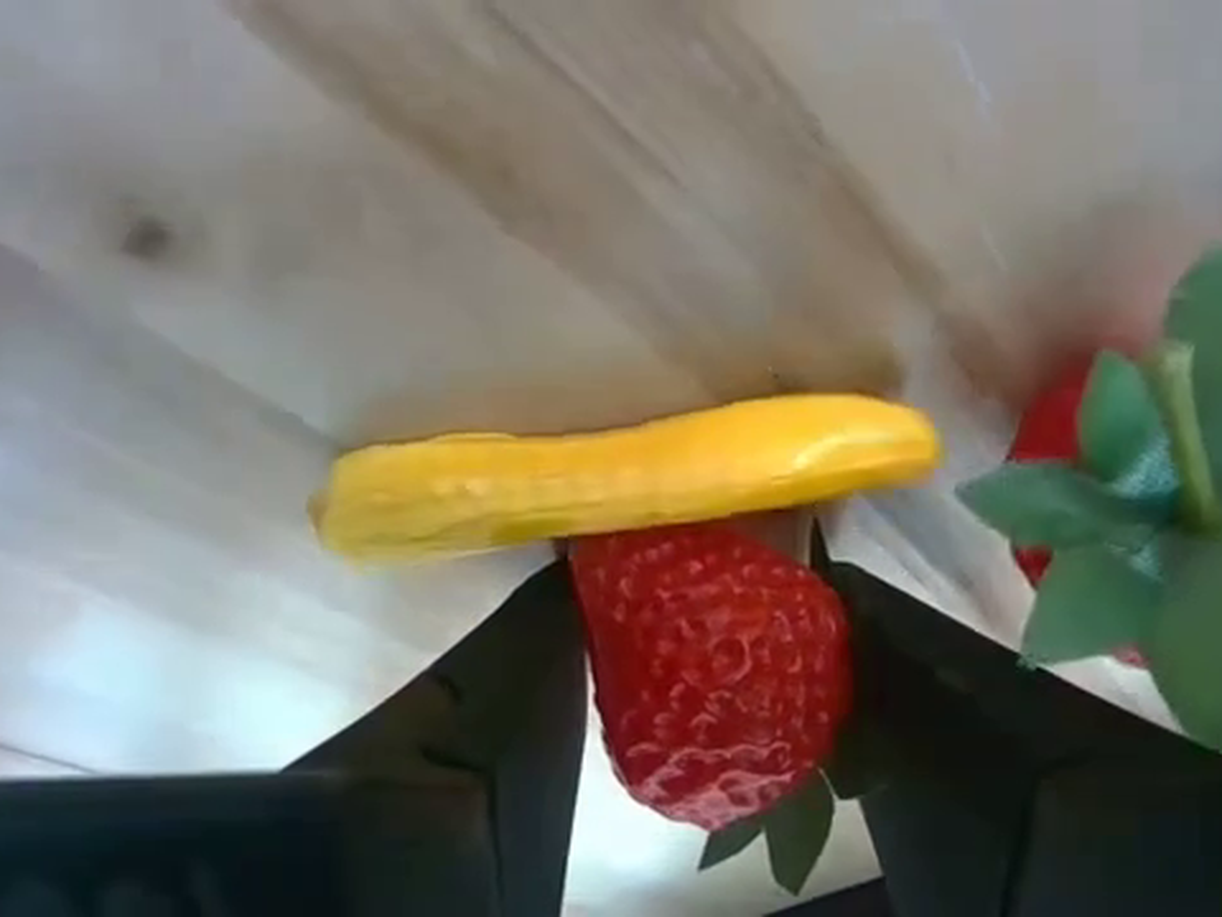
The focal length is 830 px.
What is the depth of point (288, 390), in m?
0.086
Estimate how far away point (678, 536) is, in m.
0.087
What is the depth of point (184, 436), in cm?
9.0
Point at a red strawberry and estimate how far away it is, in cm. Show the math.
Position in the image: (719, 653)
Edge pixels: (696, 525), (749, 813)
Size in pixels = sqrt((749 - 696)**2 + (813 - 525)**2) = 293 px
Actual size ~ 3.0 cm
Distance = focal length * actual size / size in pixels = 830 * 3.0 / 293 = 8.5 cm
